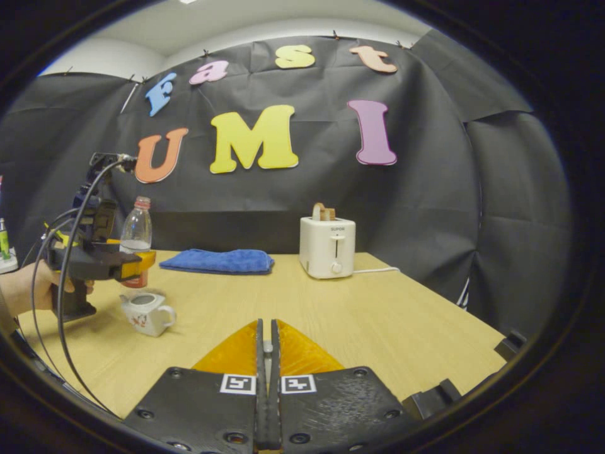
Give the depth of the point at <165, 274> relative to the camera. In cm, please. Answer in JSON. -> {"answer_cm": 47}
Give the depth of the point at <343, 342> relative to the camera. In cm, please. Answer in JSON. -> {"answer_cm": 24}
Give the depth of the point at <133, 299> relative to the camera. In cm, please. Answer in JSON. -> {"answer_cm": 20}
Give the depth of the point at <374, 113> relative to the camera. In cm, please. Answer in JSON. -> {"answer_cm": 62}
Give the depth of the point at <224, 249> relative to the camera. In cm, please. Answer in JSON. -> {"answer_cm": 75}
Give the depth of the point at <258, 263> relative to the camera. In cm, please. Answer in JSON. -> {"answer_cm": 56}
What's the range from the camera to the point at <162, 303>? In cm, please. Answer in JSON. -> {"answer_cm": 22}
